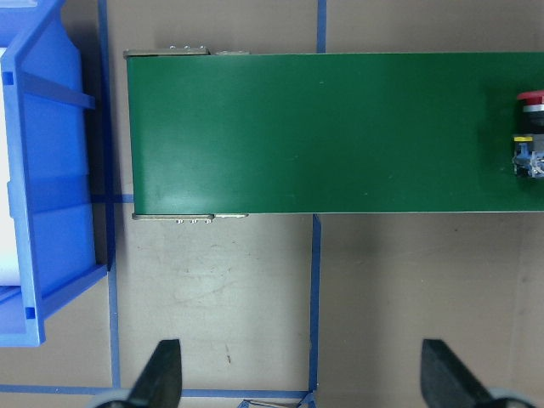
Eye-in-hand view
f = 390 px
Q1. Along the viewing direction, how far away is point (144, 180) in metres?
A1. 0.384 metres.

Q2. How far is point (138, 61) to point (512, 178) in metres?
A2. 0.375 metres.

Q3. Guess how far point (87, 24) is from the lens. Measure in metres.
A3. 0.433 metres.

